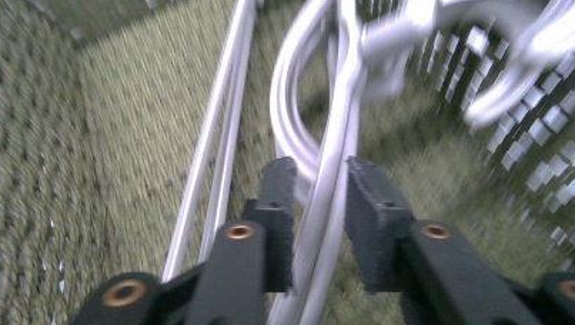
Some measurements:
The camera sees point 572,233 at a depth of 15.8 cm.
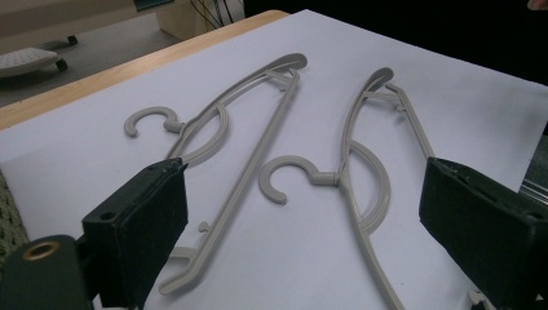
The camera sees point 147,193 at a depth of 7.2 cm.
